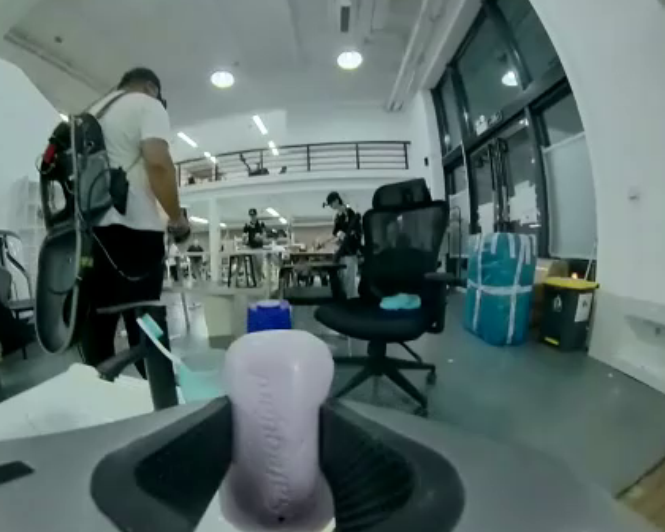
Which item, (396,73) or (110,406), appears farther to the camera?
(396,73)

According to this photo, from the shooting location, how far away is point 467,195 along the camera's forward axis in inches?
151.68

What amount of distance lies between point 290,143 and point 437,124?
3327 mm

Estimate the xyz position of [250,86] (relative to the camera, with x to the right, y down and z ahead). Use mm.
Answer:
(-1719, -4262, 4667)

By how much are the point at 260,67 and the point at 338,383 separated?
6.162 metres

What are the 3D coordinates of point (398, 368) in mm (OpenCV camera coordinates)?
(357, 527, 1205)

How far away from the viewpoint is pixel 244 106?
4.938 metres

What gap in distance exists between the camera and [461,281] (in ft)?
13.158

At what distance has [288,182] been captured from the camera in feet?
17.506

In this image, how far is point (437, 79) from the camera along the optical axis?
4.094m

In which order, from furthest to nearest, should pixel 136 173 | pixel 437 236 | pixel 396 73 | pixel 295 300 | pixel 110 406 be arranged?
pixel 396 73 > pixel 295 300 > pixel 437 236 > pixel 136 173 > pixel 110 406

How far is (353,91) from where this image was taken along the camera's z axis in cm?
511.4

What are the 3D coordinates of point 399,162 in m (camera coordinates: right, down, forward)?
(1.654, -2.456, 5.559)

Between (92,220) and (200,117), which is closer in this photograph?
(92,220)

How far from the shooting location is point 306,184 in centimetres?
534.3

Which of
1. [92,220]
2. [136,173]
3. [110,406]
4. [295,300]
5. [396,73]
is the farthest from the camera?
[396,73]

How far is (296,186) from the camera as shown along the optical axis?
17.510 ft

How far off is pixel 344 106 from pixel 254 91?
219.2cm

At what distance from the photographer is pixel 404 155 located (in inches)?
217.50

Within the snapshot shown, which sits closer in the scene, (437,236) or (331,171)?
(437,236)

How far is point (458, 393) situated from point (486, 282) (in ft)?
3.404

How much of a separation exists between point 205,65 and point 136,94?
17.106ft

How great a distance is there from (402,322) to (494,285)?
4.215 ft
